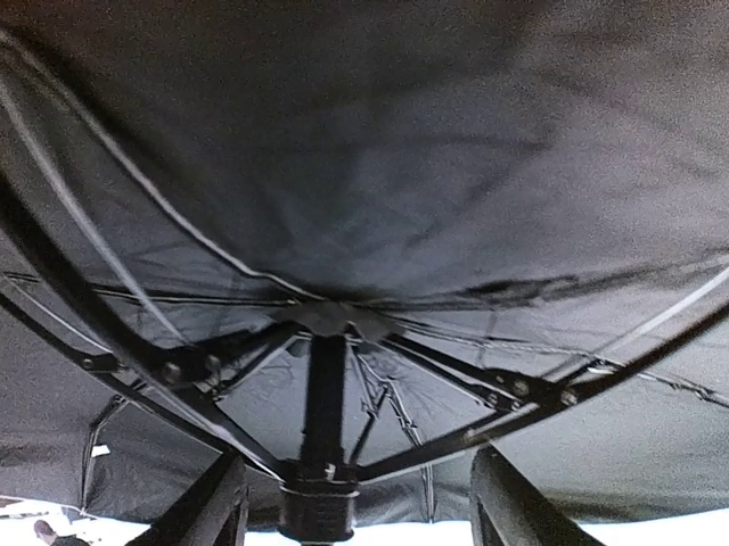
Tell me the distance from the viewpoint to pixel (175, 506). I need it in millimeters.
approximately 64 mm
